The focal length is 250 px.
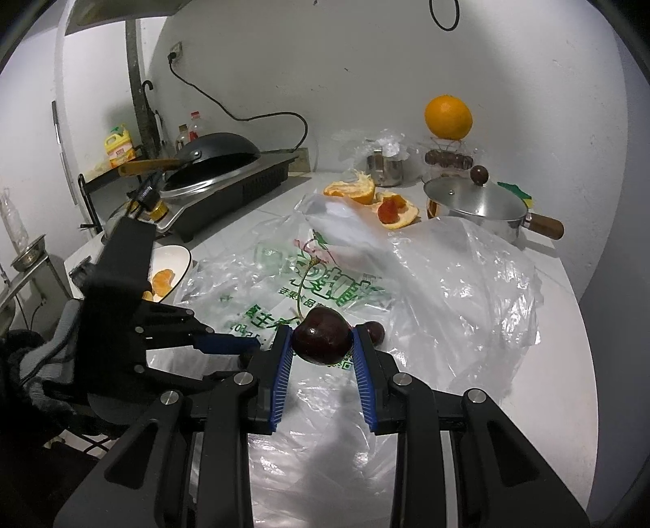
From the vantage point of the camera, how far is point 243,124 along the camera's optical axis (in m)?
0.732

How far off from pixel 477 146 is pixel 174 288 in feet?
2.184

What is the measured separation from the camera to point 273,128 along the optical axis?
69.7cm

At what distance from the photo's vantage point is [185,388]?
129 mm

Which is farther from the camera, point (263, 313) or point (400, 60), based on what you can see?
point (400, 60)

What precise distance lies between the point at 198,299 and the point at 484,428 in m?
0.298

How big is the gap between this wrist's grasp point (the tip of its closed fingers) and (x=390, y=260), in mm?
100

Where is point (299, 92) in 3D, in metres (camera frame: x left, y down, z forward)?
(0.064, -0.497, 0.594)

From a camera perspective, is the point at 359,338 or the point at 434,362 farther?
the point at 434,362

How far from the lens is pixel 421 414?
6.0 cm

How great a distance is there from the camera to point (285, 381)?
91 millimetres

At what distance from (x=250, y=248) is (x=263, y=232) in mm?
27

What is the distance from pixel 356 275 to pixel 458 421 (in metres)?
0.220

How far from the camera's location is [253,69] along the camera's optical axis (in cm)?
59.4

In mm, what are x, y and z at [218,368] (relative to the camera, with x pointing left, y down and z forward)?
(98, 97, 210)

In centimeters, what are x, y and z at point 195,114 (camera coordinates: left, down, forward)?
(46.1, -55.4, 71.0)

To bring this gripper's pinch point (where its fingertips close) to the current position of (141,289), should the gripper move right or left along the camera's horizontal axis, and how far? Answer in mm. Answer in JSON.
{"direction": "left", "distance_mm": 75}

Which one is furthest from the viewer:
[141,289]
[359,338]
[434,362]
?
[434,362]

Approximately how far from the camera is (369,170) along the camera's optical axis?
0.551 metres

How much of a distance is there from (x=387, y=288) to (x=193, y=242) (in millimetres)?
376

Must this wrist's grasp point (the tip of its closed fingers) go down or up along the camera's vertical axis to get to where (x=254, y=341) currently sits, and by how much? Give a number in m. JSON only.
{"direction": "down", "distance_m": 0.031}

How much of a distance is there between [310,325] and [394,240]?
10.7cm

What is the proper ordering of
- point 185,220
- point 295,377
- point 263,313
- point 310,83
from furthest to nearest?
1. point 310,83
2. point 185,220
3. point 263,313
4. point 295,377

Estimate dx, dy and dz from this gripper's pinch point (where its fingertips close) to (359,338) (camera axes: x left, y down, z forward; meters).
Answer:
(-0.016, -0.003, -0.020)

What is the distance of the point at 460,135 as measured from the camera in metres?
0.370

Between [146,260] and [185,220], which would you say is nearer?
[146,260]

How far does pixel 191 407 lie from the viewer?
66mm
